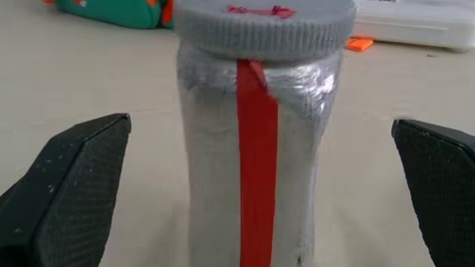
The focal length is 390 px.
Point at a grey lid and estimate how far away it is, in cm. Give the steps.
Pixel: (221, 14)
Endpoints: (174, 18), (354, 18)
Span in the image = 354 - 174 = 180 px
True span ≈ 4.2 cm
Distance from the camera = focal length · true span / span in the image = 390 · 4.2 / 180 = 9.1 cm
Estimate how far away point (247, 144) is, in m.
0.09
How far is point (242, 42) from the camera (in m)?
0.08
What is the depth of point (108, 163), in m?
0.08
